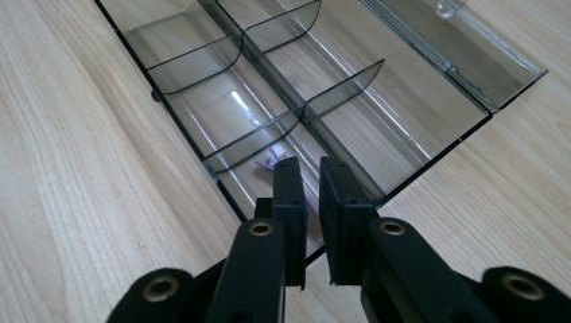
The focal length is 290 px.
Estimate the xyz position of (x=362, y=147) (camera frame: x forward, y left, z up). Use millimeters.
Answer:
(172, -46, 8)

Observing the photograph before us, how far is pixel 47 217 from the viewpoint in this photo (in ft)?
0.450

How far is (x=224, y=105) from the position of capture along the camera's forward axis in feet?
0.570

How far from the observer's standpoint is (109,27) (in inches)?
7.43

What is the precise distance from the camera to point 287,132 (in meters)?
0.165

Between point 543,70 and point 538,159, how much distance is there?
0.082 meters

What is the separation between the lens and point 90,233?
136 millimetres

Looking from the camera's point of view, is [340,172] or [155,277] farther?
[340,172]

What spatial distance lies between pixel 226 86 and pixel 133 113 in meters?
0.055

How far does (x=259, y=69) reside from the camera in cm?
18.5

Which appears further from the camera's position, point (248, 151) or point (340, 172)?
point (248, 151)

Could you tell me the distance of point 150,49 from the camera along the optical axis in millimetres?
186

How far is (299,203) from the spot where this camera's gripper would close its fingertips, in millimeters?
38

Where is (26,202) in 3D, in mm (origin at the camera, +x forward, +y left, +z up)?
(139, 124, -20)

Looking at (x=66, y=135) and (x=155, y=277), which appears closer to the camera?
(x=155, y=277)

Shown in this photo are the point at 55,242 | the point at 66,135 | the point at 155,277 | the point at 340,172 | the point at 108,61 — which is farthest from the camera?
the point at 108,61

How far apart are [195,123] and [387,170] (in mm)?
113

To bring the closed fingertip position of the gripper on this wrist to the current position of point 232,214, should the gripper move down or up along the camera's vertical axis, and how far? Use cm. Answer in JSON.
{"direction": "down", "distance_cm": 2.0}

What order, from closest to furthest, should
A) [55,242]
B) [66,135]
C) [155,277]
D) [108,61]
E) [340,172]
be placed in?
1. [155,277]
2. [340,172]
3. [55,242]
4. [66,135]
5. [108,61]

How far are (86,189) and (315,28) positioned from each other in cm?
17.3

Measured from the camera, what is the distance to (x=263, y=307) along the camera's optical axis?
0.048 m

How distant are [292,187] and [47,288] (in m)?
0.123

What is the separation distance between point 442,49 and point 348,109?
101mm

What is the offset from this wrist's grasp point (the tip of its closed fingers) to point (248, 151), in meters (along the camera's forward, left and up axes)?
(0.042, 0.028, 0.012)

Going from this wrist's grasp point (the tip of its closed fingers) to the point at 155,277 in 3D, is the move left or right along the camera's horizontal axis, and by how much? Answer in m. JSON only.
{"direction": "left", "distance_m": 0.034}

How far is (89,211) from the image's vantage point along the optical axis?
0.461 ft

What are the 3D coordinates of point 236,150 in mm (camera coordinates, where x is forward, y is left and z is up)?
(145, 24, 5)
